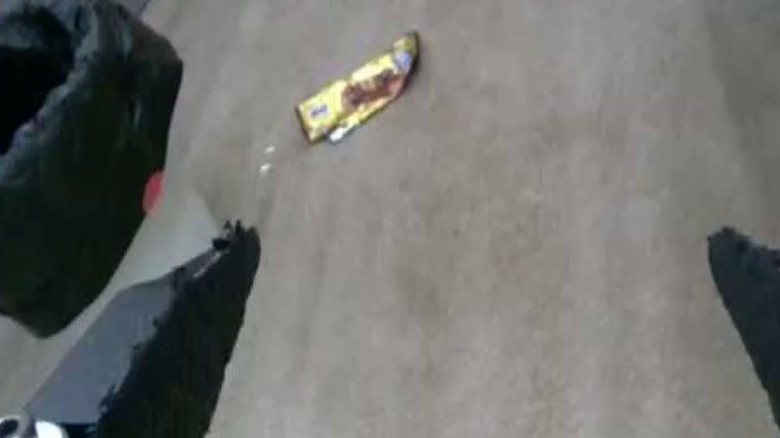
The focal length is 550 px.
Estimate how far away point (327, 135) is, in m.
0.797
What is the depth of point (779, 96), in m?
0.597
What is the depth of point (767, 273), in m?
0.101
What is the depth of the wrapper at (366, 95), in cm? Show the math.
Real size ≈ 6.6 cm
Edge pixels: (353, 73), (377, 112)
Size in the image = √((377 − 353)² + (112 − 73)²) = 46 px
Distance = focal length × real size / size in the image = 550 × 6.6 / 46 = 78.9 cm
